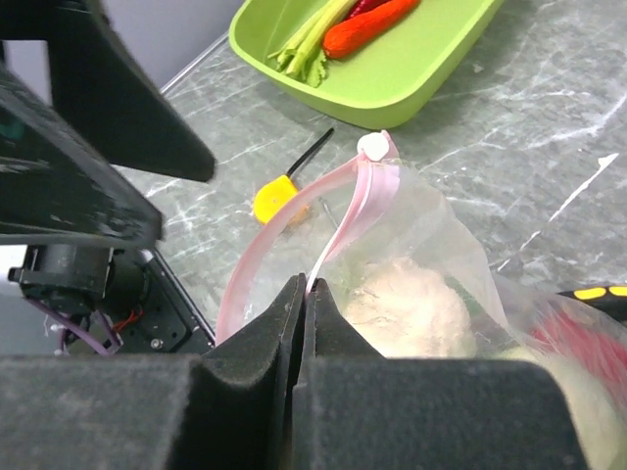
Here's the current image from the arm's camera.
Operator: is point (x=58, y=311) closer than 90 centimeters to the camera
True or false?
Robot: True
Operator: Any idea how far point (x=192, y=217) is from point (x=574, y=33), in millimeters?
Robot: Estimated: 503 millimeters.
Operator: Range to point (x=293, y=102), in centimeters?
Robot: Approximately 55.8 centimeters.
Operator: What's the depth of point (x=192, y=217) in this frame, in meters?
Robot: 0.538 meters, roughly.
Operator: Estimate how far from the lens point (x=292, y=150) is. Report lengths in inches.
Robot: Maybe 20.9 inches.
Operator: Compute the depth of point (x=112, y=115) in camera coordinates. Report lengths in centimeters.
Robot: Depth: 19.8 centimeters.
